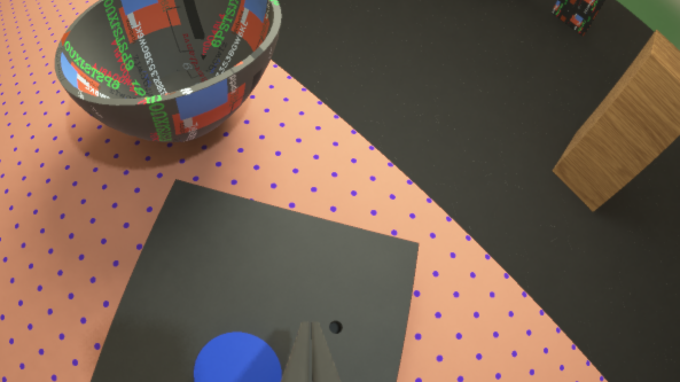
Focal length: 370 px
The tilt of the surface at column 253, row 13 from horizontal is 73°.
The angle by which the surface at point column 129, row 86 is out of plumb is 35°.
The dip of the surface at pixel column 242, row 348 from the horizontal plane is 0°.
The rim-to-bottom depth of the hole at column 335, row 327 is 0.6 centimetres.
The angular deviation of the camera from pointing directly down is 32°.
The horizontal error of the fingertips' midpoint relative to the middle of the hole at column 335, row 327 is 1.7 centimetres.
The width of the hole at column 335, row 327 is 0.7 centimetres.
